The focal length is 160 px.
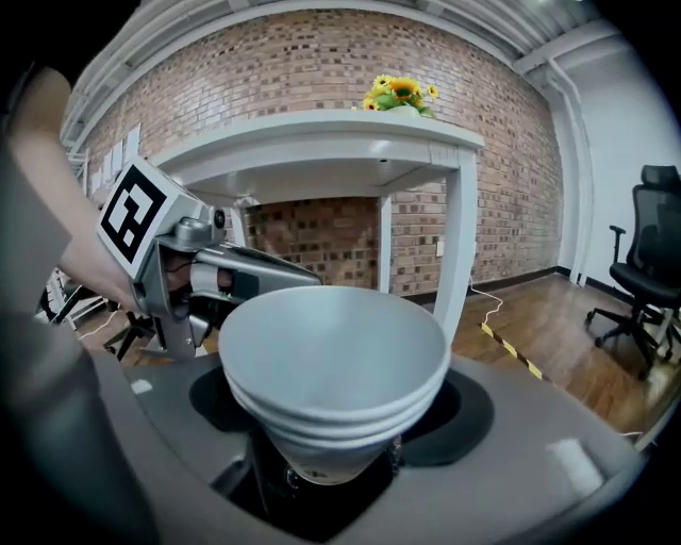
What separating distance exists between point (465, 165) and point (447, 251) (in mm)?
184

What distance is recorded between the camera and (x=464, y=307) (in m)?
0.855

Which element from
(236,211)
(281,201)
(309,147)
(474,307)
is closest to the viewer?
(309,147)

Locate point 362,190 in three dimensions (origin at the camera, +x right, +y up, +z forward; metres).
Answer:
(0.114, 0.340, 0.674)

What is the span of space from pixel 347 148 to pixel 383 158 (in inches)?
2.47

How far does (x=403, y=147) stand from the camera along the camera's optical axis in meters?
0.227

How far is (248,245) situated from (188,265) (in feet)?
2.530

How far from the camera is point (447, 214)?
29.4 cm

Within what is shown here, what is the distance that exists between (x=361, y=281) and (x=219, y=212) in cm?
81.1

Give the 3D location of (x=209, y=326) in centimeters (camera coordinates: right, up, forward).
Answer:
(-10.7, -5.1, 10.9)

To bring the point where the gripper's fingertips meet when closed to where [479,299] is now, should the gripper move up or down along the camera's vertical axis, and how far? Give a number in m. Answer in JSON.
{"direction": "down", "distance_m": 0.185}

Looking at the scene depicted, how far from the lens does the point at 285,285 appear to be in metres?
0.111

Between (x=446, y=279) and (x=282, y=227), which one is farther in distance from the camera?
(x=282, y=227)

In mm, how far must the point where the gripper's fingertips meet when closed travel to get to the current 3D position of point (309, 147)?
264

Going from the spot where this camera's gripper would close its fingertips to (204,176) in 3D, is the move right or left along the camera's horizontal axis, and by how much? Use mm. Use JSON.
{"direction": "left", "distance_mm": 223}

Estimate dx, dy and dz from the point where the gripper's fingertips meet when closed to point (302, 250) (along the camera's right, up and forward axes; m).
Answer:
(-0.169, 0.133, 0.713)

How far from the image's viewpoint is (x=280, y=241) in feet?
2.616

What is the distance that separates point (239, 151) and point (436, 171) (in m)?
0.405

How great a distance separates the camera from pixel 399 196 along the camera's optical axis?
769 mm

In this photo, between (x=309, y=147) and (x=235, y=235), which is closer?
(x=309, y=147)

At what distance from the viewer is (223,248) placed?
117 mm

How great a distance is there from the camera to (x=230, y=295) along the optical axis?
0.099 meters

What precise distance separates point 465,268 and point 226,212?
40.23 inches

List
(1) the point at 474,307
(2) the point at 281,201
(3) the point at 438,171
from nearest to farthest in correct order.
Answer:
(3) the point at 438,171
(2) the point at 281,201
(1) the point at 474,307

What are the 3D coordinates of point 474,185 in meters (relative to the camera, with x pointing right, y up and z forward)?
(0.276, 0.162, 0.244)

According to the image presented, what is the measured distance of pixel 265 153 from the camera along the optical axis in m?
0.211

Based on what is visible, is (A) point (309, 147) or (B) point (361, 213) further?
(B) point (361, 213)
